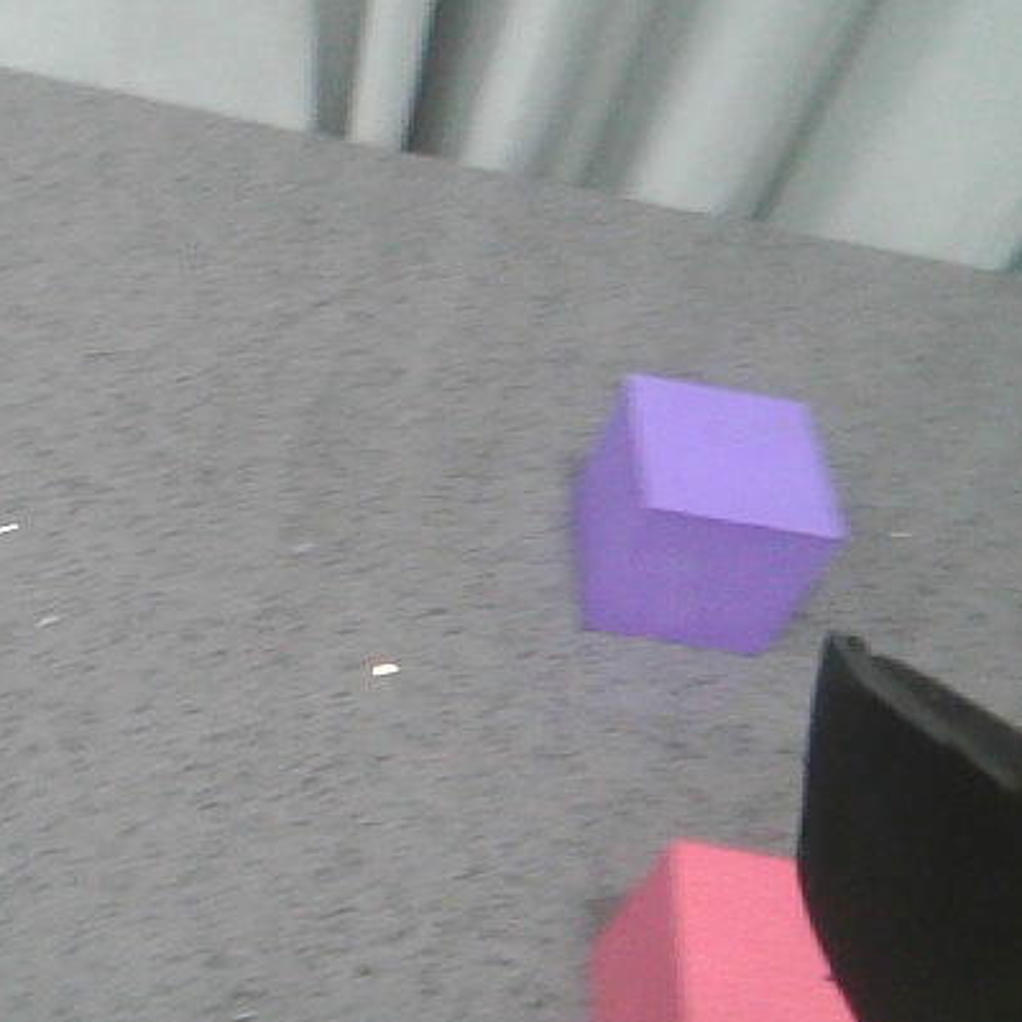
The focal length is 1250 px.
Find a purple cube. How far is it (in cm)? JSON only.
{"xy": [709, 514], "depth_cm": 36.9}
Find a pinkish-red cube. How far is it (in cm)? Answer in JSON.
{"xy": [719, 995], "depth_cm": 26.8}
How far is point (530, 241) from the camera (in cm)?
56.3
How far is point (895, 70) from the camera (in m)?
0.58
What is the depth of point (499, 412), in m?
0.48
